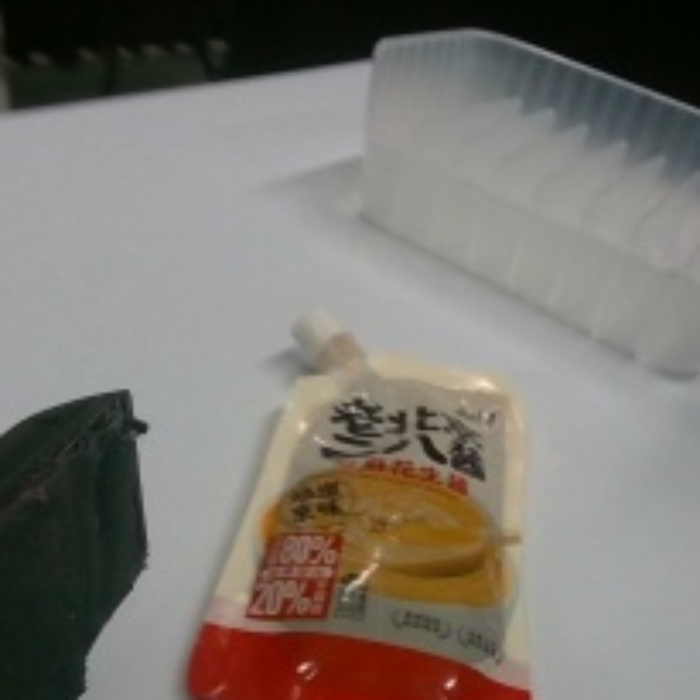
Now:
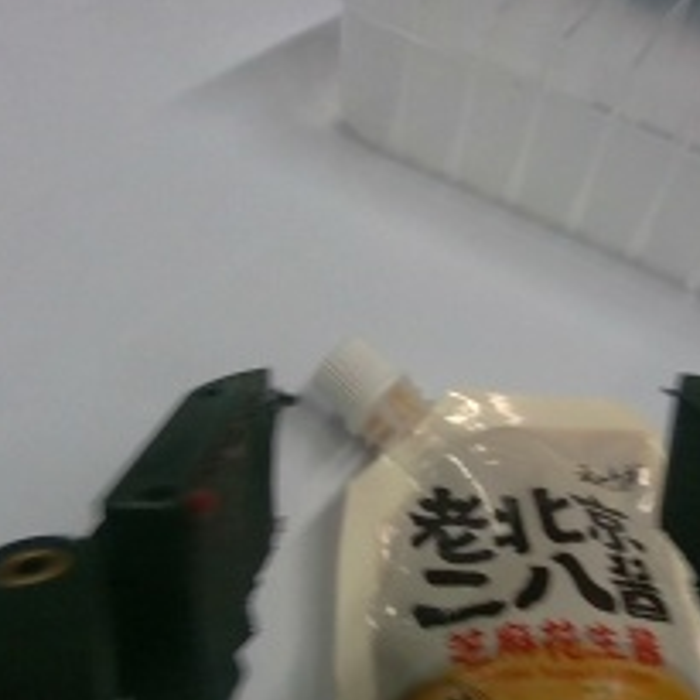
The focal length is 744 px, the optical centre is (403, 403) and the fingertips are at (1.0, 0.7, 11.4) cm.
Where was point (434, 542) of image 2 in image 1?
[345, 422]
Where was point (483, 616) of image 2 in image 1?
[362, 456]
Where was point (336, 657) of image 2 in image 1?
[268, 462]
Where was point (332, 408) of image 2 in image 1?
[301, 349]
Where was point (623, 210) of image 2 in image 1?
[541, 276]
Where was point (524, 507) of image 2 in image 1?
[408, 414]
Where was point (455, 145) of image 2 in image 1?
[432, 229]
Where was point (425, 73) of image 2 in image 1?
[412, 179]
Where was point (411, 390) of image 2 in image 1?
[351, 341]
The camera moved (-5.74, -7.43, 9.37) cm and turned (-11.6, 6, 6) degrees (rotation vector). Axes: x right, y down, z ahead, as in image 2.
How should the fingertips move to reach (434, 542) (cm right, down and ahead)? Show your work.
In image 1: (345, 422)
Lens distortion: small
Corrected for the turn = (345, 422) rotated by (11.6, -6, -6) degrees = (258, 280)
Parallax in y = 280 − 542 = -262 px
Pixels from centre = 280 − 403 = -123 px
Depth = (focal length × move down − pixels from centre × move ahead) / parallax = (744 × (-7.43) − (-123) × 9.37) / (-262) = (-5527.92 − (-1152.51)) / (-262) = -4375.41 / (-262) = 16.7 cm
Right of the camera = (x − centre x) × depth / focal length = (434 − 403) × 16.7 / 744 = 0.7 cm
Down from the camera = (y − centre y) × depth / focal length = (542 − 403) × 16.7 / 744 = 3.1 cm
Offset = (right, down, depth) − fingertips = (0.7, 3.1, 16.7) − (1.0, 0.7, 11.4) = (-0.3, 2.4, 5.3) cm
Between the fingers? no
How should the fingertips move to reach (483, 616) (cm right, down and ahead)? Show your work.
In image 1: (362, 456)
Lens distortion: small
Corrected for the turn = (362, 456) rotated by (11.6, -6, -6) degrees = (280, 313)
Parallax in y = 313 − 616 = -303 px
Pixels from centre = 313 − 403 = -90 px
Depth = (focal length × move down − pixels from centre × move ahead) / parallax = (744 × (-7.43) − (-90) × 9.37) / (-303) = (-5527.92 − (-843.3)) / (-303) = -4684.62 / (-303) = 15.5 cm
Right of the camera = (x − centre x) × depth / focal length = (483 − 403) × 15.5 / 744 = 1.7 cm
Down from the camera = (y − centre y) × depth / focal length = (616 − 403) × 15.5 / 744 = 4.4 cm
Offset = (right, down, depth) − fingertips = (1.7, 4.4, 15.5) − (1.0, 0.7, 11.4) = (0.7, 3.7, 4.1) cm
Between the fingers? no
